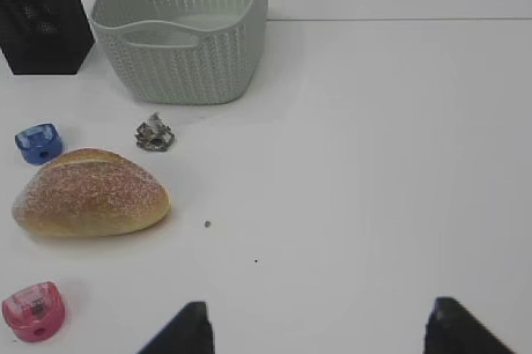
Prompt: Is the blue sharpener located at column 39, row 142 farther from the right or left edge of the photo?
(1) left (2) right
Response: 2

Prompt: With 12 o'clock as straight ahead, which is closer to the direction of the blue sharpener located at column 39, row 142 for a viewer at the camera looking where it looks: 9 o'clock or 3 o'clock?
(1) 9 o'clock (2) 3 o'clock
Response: 1

